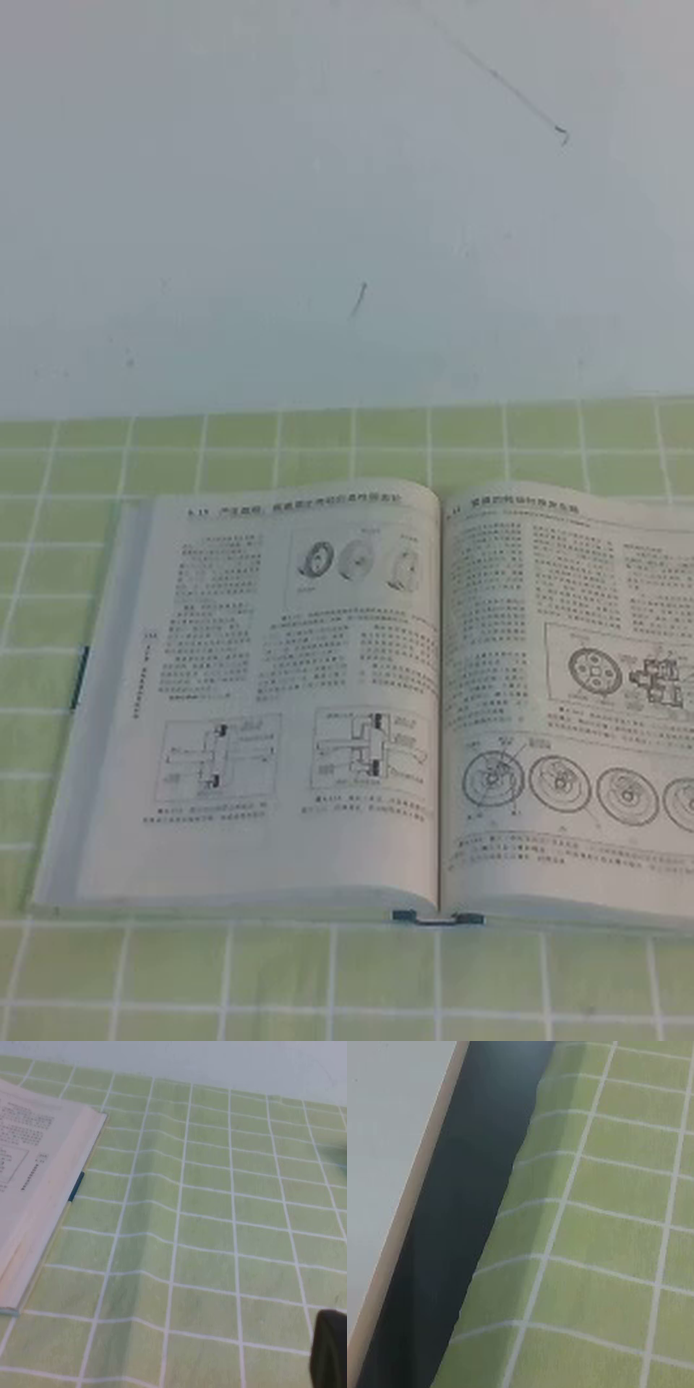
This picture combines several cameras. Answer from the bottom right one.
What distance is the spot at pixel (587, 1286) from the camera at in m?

0.331

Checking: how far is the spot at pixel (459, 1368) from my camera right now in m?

0.304

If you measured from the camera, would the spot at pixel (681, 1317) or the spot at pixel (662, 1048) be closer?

spot at pixel (681, 1317)

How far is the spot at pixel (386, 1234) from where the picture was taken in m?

0.379

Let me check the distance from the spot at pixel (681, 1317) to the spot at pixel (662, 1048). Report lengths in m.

0.223

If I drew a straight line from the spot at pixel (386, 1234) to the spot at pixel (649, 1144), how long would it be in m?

0.143

